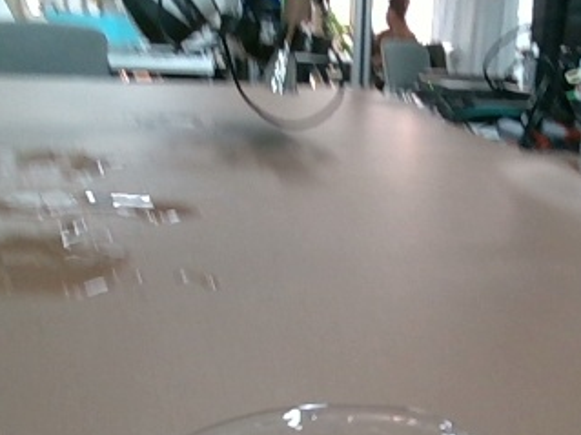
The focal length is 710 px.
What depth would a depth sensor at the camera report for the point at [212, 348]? I'd estimate 324 millimetres.
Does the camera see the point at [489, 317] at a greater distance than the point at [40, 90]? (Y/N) N.
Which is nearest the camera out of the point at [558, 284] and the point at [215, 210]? Going with the point at [558, 284].
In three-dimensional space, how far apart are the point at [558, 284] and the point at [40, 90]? My estimate is 1229 millimetres.
